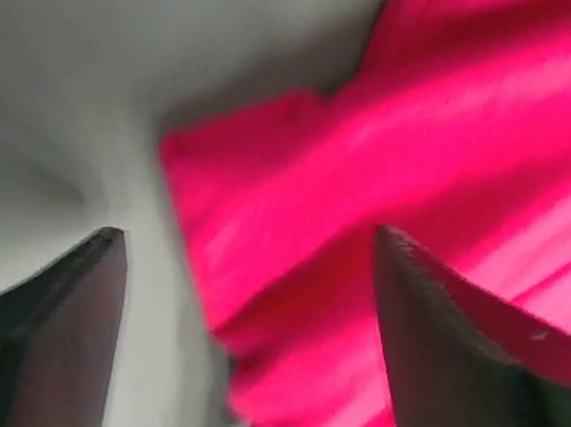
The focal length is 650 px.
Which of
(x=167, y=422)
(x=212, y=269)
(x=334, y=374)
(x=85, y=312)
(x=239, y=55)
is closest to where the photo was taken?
(x=85, y=312)

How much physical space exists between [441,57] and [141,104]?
69 mm

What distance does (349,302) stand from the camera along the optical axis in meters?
0.178

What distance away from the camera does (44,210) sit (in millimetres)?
141

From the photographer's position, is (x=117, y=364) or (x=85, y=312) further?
(x=117, y=364)

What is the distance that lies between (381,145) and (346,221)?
0.025m

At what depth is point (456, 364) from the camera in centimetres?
8.9

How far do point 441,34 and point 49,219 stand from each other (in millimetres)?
100

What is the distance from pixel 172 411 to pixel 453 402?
16.0 cm

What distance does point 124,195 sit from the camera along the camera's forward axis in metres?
0.150

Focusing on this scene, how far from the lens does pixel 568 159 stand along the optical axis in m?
0.174

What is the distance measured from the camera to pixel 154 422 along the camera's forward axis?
230mm

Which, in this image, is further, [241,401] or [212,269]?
[241,401]

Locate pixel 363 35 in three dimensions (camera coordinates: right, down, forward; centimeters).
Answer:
(1.9, -4.3, 15.6)

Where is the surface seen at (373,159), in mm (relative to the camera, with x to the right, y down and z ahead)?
(20, -13, 155)

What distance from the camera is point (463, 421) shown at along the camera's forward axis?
0.287 ft

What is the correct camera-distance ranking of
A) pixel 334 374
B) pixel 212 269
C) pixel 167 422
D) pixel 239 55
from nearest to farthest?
1. pixel 239 55
2. pixel 212 269
3. pixel 334 374
4. pixel 167 422

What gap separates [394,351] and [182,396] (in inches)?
4.81

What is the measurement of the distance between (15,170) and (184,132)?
0.037 meters

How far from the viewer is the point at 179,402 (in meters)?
0.230

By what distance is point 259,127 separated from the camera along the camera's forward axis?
14.8cm

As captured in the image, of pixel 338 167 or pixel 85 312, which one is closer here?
pixel 85 312

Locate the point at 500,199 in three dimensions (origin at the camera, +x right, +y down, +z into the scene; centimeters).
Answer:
(5.6, -0.4, 17.4)
